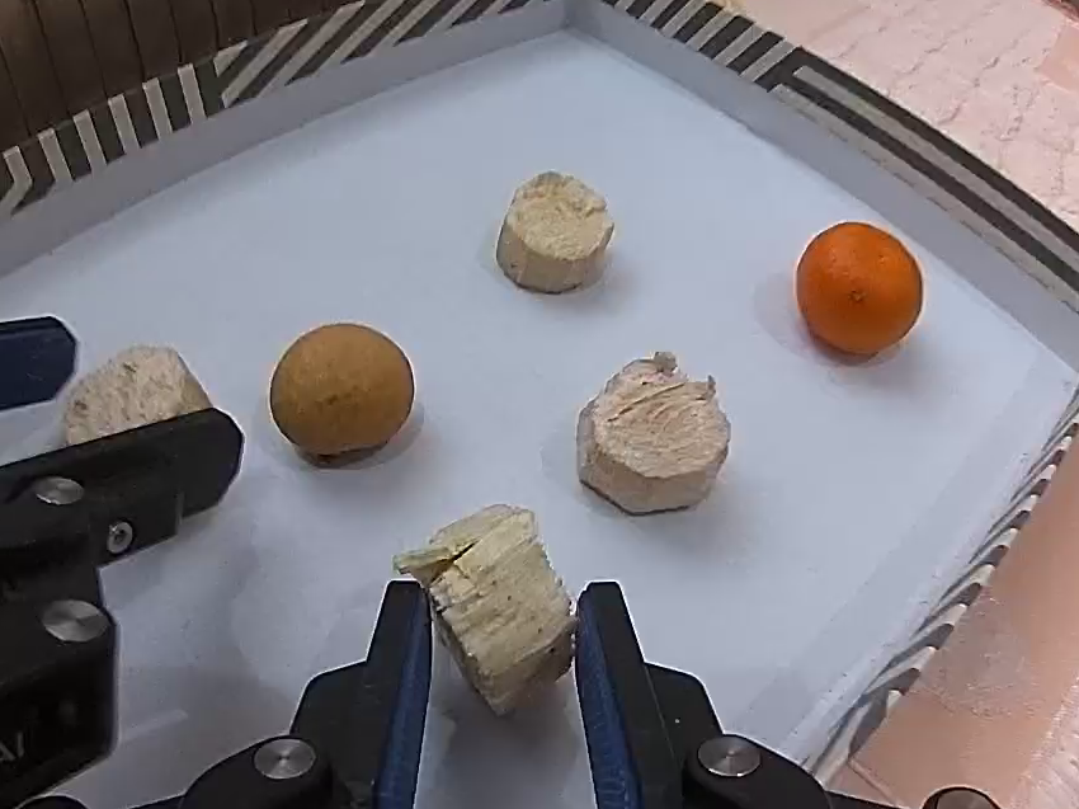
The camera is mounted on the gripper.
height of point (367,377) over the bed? It's 2.5 cm up.
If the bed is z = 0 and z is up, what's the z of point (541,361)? It's 0.0 cm up.
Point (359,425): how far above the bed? Its height is 1.8 cm.
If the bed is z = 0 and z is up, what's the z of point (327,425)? Its height is 1.9 cm.
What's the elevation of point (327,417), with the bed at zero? Its height is 2.1 cm.
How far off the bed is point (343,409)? It's 2.2 cm up.
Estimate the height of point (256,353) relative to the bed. It's 0.0 cm up.
